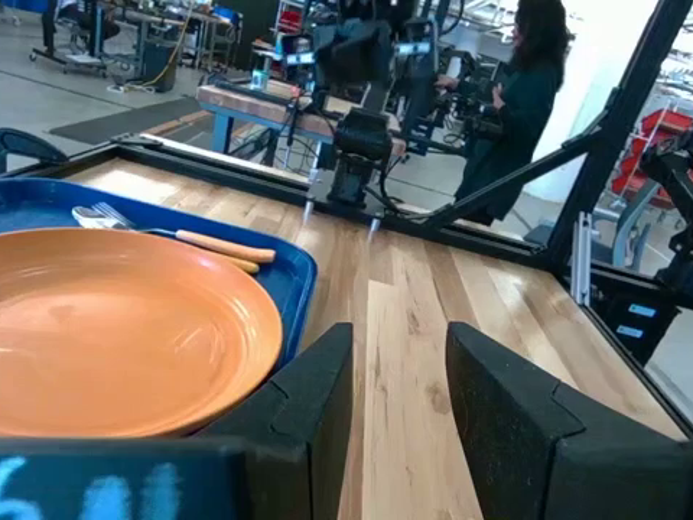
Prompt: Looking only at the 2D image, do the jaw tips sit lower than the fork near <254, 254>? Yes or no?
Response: yes

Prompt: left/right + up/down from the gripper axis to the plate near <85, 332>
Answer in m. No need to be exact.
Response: left: 0.21 m, down: 0.11 m

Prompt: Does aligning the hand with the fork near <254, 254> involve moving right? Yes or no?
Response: no

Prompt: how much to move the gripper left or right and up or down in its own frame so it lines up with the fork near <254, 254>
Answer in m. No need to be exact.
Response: left: 0.13 m, down: 0.11 m

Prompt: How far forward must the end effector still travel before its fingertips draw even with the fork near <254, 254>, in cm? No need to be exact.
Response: 39 cm

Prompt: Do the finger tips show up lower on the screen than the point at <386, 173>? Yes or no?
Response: yes

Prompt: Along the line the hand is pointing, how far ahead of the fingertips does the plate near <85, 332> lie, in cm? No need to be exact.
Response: 20 cm

